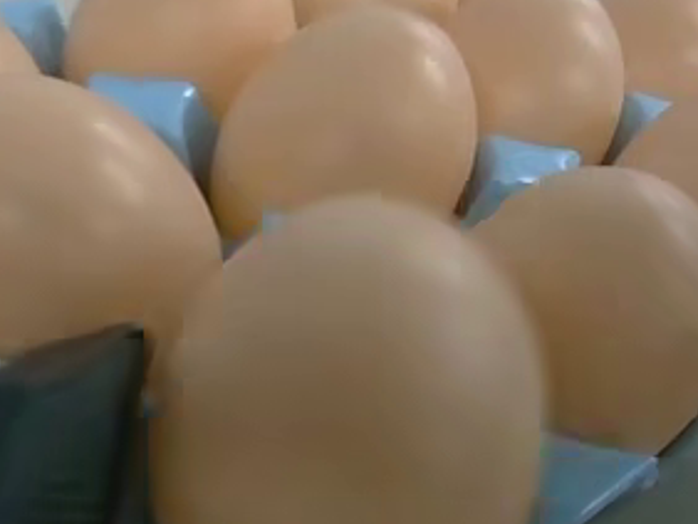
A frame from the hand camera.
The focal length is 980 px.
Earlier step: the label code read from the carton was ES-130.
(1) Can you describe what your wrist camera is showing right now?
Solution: Several smooth, light brown eggs are packed close together, with shiny light blue pieces poking up between them. The nearest egg is blurry and fills the lower middle of the view. Dark shapes, which may be parts of your gripper, show in the bottom corners.
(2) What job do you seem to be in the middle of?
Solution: I seem to be picking up or placing one of the eggs.
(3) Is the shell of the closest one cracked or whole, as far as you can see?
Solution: The part of its shell that I can see looks whole.
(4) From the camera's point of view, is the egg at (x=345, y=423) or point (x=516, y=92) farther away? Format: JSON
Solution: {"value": "point (x=516, y=92)"}
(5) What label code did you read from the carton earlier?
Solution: ES-130
